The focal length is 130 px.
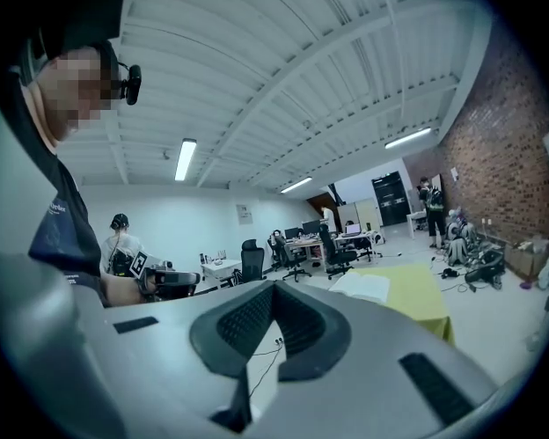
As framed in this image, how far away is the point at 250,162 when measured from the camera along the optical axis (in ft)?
9.766

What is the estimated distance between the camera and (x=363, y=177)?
585.6 centimetres

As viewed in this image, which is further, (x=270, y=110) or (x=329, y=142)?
(x=329, y=142)

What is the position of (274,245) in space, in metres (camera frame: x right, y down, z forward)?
(0.013, 0.728, 3.611)

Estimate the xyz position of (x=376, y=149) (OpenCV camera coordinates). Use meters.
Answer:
(2.807, -1.925, 2.857)

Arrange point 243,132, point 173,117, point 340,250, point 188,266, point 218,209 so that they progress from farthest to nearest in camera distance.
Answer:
point 218,209
point 188,266
point 340,250
point 243,132
point 173,117

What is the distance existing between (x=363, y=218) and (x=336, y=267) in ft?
12.449

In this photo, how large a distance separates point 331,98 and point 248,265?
281.2 centimetres

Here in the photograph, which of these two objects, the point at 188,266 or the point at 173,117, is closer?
the point at 173,117

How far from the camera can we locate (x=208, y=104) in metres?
1.287

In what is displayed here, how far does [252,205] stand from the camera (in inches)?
160.00

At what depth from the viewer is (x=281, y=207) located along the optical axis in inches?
198.72

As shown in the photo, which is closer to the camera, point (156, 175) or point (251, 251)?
point (251, 251)

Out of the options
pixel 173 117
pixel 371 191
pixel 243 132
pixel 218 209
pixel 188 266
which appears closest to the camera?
pixel 173 117

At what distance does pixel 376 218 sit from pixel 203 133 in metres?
6.455

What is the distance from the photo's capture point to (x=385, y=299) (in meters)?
0.468

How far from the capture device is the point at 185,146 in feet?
4.636

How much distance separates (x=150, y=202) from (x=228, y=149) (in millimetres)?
2038

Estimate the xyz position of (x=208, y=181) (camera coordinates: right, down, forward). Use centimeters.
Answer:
(-182.3, -104.7, 338.6)

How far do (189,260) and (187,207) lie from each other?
124.6 centimetres

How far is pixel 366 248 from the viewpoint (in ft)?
9.752

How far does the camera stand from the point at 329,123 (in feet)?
6.633

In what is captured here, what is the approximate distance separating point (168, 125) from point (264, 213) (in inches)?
134.91
